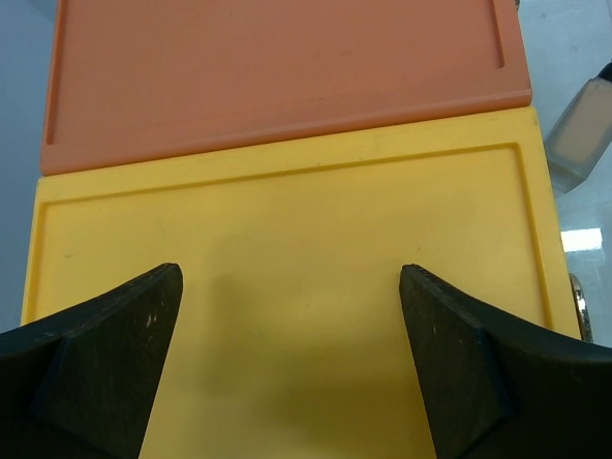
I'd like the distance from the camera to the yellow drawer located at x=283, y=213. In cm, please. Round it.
Roughly 17cm.
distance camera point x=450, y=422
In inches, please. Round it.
Roughly 4in from the viewpoint.
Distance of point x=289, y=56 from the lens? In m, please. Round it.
Maybe 0.19m.
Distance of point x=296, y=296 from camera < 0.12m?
Nope.
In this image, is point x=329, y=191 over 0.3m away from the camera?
Nope.
